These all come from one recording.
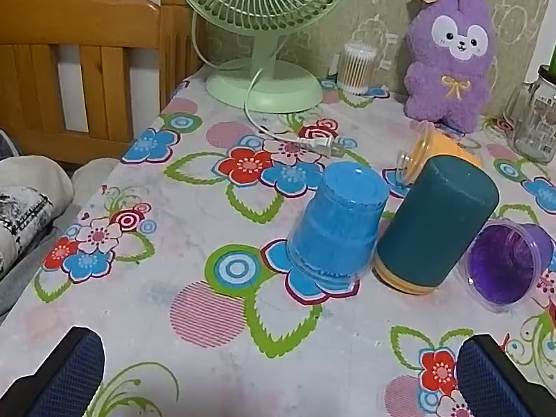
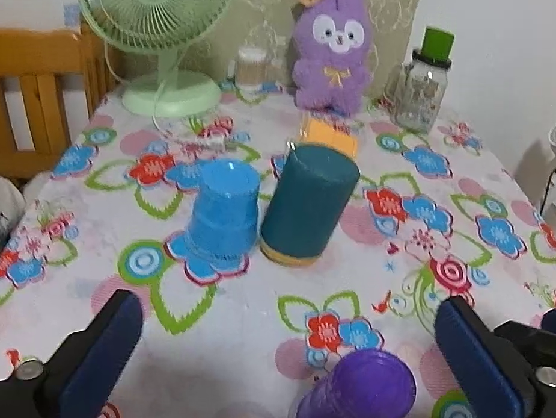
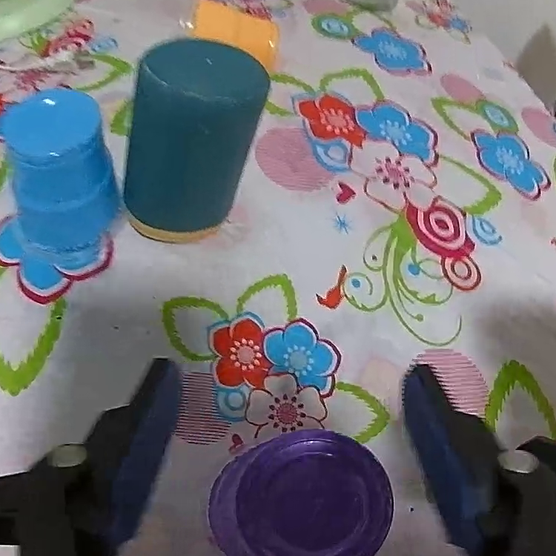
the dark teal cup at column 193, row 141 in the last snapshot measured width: 6 cm
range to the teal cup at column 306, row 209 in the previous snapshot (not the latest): 31 cm
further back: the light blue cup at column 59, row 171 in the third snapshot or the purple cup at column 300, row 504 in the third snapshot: The light blue cup
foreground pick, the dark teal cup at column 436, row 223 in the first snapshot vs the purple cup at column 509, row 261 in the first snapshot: The dark teal cup
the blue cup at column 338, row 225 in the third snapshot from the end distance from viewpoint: 31 cm
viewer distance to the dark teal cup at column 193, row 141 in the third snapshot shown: 20 cm
